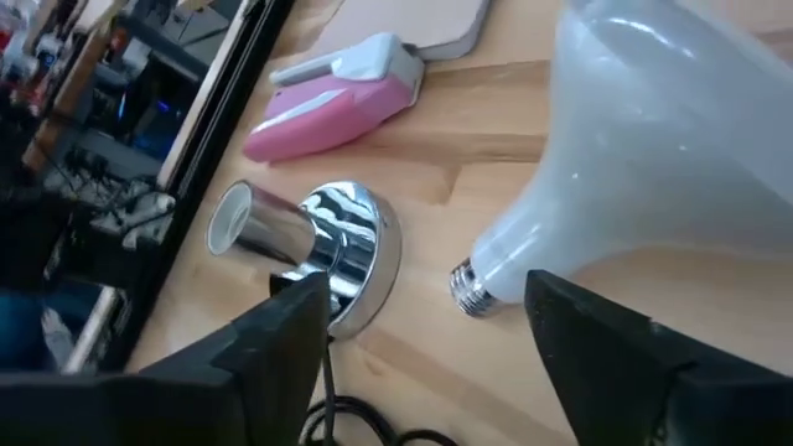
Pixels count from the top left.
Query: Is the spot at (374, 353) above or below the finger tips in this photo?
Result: In the photo, the spot at (374, 353) is below the finger tips.
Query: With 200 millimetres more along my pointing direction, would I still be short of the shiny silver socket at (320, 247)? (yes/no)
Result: No
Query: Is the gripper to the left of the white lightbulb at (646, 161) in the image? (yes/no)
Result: Yes
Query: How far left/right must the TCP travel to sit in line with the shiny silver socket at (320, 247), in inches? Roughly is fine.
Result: About 2 inches to the left, I think.
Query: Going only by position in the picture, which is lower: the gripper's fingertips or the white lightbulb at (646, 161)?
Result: The gripper's fingertips are lower in the picture.
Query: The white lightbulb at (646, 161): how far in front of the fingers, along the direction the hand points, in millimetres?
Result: I'd say 12 millimetres.
